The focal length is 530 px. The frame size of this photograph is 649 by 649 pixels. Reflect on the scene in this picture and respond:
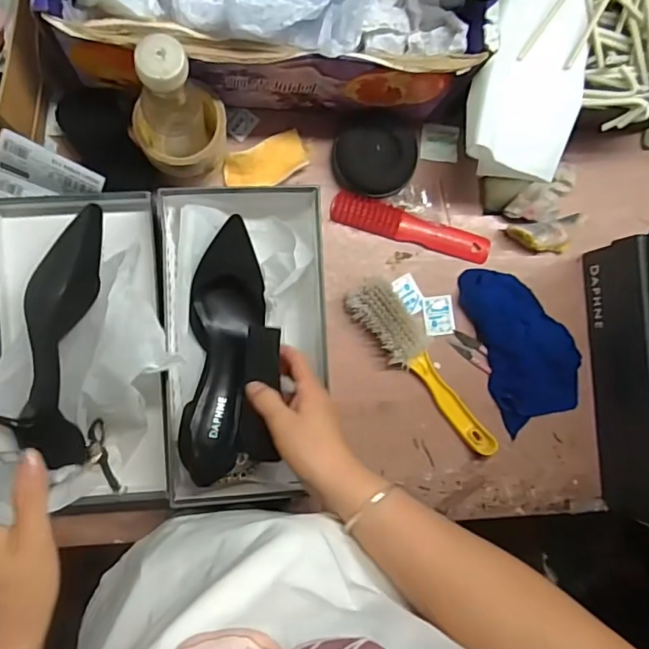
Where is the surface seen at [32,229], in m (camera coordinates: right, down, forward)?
(-0.305, -0.100, 0.536)

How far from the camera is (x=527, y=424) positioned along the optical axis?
63.9cm

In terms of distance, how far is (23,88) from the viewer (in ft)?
1.571

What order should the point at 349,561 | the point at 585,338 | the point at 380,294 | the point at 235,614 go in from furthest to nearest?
the point at 585,338
the point at 380,294
the point at 349,561
the point at 235,614

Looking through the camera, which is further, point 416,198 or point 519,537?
point 519,537

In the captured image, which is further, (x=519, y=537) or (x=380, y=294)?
(x=519, y=537)

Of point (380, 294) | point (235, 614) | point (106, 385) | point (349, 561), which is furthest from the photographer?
point (380, 294)

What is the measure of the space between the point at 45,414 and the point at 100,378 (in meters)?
0.076

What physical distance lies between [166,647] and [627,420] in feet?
1.731

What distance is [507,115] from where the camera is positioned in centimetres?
53.0

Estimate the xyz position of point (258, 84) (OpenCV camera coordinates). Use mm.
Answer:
(-66, -239, 524)

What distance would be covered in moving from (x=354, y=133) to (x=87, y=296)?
327mm

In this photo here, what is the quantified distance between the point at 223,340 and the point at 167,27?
289 mm

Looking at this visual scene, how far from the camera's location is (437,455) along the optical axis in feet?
2.016

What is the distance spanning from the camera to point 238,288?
0.555 m

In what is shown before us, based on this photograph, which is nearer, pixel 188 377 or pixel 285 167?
pixel 188 377

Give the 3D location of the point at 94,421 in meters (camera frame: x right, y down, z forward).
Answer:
(-0.234, 0.098, 0.529)

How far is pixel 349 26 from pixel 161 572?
0.470m

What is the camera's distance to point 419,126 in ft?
2.012

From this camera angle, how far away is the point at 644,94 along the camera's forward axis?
21.61 inches

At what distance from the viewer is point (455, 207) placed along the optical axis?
628 mm

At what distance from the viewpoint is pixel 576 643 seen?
1.077 feet

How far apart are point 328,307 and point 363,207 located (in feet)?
0.393
